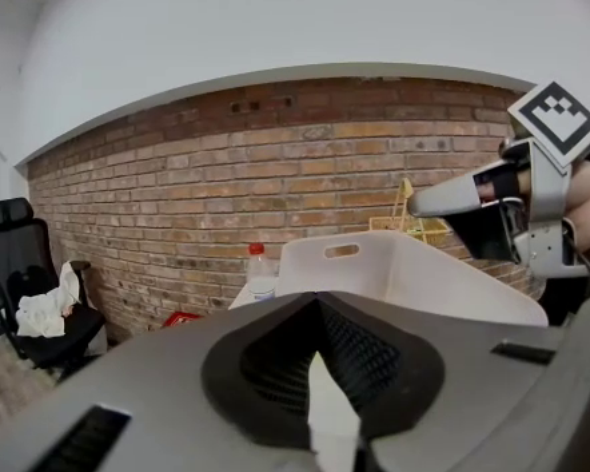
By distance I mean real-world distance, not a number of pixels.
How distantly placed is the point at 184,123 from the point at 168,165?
17.6 cm

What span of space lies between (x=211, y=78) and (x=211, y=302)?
2.766 feet

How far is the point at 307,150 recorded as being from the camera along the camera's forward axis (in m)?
0.608

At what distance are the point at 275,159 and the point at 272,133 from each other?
92 millimetres

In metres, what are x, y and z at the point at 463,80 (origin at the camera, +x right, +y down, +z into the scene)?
(0.575, -0.493, 0.412)

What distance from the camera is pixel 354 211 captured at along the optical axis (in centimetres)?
64.6

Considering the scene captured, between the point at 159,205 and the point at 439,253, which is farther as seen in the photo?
the point at 159,205

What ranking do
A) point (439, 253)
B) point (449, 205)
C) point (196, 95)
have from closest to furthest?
1. point (449, 205)
2. point (439, 253)
3. point (196, 95)

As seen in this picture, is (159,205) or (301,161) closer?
(301,161)

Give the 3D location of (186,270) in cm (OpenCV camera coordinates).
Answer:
(-45.8, 15.9, 81.7)

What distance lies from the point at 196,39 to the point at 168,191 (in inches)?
22.31

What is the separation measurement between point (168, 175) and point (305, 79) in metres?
0.633

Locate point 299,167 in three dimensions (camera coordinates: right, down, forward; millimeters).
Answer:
(14, -222, 629)

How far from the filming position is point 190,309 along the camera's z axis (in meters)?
0.879

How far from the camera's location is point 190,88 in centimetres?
49.2

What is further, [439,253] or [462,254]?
[462,254]

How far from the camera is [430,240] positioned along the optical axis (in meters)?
0.435

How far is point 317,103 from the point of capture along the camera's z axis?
1.827 ft

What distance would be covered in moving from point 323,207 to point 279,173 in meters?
0.188

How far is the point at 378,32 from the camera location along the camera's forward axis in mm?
346

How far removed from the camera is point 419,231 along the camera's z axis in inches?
16.92

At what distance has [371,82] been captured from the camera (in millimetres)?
507

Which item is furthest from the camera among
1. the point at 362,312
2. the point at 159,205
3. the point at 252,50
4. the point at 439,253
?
the point at 159,205
